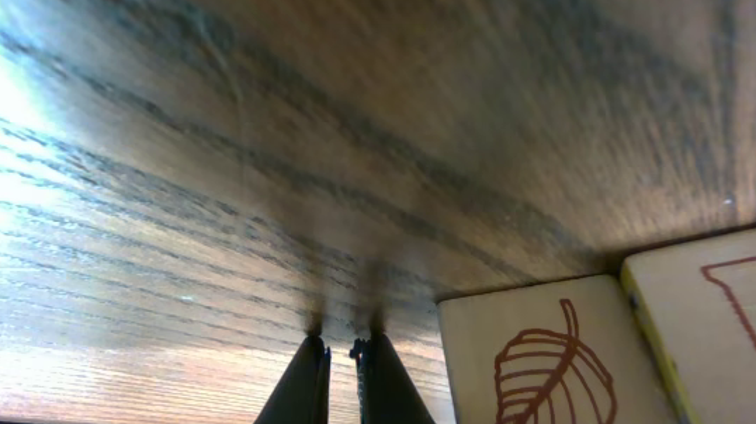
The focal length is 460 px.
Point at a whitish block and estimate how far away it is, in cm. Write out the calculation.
Location: (552, 375)
Edges: (452, 391), (649, 359)
Span in pixels = sqrt((649 - 452)**2 + (391 - 359)**2) = 200 px
Physical span ~ 2.7 cm
Depth = focal length * physical span / span in pixels = 460 * 2.7 / 200 = 6.2 cm
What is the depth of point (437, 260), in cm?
6.5
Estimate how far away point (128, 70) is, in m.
0.04
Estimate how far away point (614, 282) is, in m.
0.07
